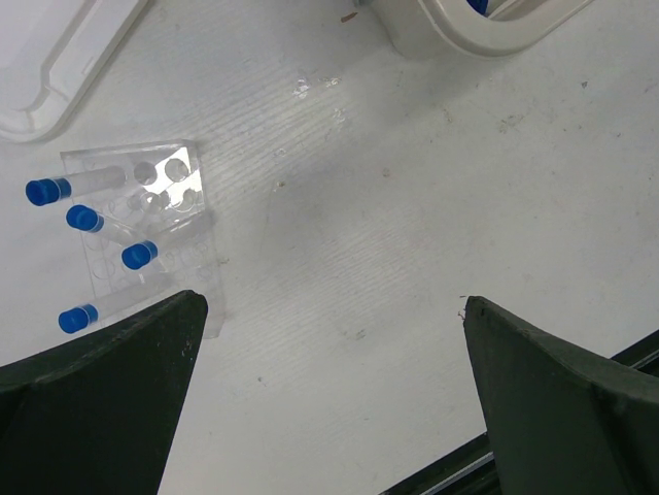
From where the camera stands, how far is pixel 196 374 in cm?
34.6

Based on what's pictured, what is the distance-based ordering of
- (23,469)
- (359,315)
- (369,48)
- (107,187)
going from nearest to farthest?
(23,469)
(107,187)
(369,48)
(359,315)

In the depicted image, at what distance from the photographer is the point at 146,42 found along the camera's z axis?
30.0cm

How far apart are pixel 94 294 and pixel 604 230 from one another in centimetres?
39.9

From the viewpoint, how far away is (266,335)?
34.5 centimetres

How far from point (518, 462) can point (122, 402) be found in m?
0.09

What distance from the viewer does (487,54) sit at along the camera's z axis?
18.1cm

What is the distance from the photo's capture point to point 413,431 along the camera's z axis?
1.221 ft

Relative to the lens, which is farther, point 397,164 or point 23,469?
point 397,164

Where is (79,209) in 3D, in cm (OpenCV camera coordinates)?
(-13.2, -2.0, 24.1)

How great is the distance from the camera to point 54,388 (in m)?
0.08

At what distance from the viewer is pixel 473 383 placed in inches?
14.51

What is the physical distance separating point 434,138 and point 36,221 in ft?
0.94

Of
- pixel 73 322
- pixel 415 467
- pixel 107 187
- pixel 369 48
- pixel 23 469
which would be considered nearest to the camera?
pixel 23 469

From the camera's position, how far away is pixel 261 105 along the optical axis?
314 millimetres

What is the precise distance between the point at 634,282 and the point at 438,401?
0.641 feet

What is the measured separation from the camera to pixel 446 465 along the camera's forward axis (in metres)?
0.38

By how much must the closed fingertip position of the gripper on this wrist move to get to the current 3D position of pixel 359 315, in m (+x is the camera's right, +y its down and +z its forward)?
(0.023, 0.034, 0.199)

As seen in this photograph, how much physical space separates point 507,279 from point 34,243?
0.35 m

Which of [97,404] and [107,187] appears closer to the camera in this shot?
[97,404]

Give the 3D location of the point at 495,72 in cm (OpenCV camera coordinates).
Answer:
(12.2, -12.8, 32.3)

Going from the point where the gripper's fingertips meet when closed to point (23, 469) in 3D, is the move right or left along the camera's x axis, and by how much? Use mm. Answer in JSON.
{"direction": "left", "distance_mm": 49}

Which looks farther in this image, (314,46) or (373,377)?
(373,377)

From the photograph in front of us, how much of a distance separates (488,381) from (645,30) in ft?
1.14

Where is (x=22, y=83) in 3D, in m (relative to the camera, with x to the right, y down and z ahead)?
(-0.199, -0.106, 0.295)

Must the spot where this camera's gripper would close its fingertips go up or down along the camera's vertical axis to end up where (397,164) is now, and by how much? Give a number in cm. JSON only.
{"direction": "up", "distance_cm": 8.0}

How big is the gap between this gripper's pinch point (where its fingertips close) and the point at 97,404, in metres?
0.08
